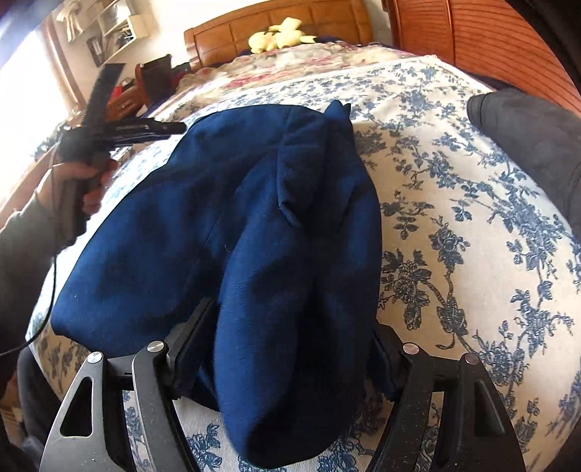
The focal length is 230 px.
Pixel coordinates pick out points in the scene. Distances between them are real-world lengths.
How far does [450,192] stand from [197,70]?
202.8 cm

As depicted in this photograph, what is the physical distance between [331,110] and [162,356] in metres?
0.277

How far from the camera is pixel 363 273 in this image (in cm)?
10.3

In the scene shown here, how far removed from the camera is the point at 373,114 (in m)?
0.302

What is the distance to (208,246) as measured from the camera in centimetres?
14.0

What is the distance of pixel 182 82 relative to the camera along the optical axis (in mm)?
1209

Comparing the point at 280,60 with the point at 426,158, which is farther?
the point at 280,60

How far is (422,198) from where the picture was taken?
6.77 inches

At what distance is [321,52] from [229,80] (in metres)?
0.567

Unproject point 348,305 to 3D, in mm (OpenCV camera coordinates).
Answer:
(24, 29, 90)

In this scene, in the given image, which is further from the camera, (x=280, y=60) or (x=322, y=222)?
(x=280, y=60)

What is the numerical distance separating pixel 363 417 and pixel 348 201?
120mm

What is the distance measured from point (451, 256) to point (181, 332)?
6.34 inches

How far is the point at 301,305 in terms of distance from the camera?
0.087 m

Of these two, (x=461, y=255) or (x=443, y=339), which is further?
(x=461, y=255)

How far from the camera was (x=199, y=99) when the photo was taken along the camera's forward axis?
0.596m

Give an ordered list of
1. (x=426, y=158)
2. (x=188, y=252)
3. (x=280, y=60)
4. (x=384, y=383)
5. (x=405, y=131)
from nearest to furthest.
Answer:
(x=384, y=383), (x=188, y=252), (x=426, y=158), (x=405, y=131), (x=280, y=60)

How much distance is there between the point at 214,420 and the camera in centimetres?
8.4

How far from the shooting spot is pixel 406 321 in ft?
0.346

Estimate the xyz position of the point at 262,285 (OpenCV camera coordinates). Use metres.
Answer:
(-0.011, 0.019, 0.087)

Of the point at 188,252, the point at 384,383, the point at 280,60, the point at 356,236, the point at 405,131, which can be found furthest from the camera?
the point at 280,60

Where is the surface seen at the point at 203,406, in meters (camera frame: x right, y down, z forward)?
(-0.045, 0.091, 0.090)

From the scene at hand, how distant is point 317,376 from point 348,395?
1.5 centimetres
